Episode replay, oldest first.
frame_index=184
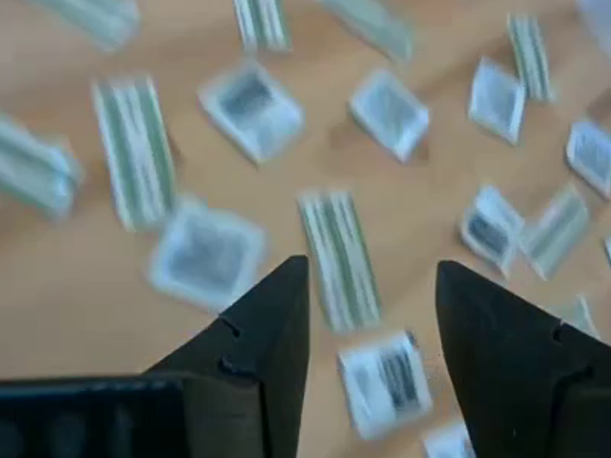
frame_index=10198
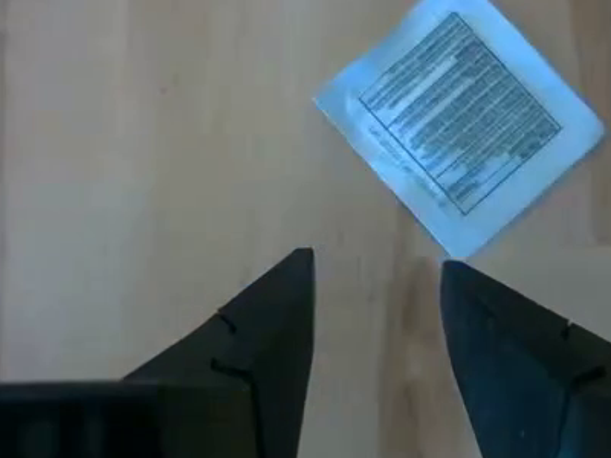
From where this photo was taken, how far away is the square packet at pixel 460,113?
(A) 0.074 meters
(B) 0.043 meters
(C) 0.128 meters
(C) 0.128 meters

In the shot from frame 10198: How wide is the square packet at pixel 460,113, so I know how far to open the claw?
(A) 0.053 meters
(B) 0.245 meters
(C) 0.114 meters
(A) 0.053 meters

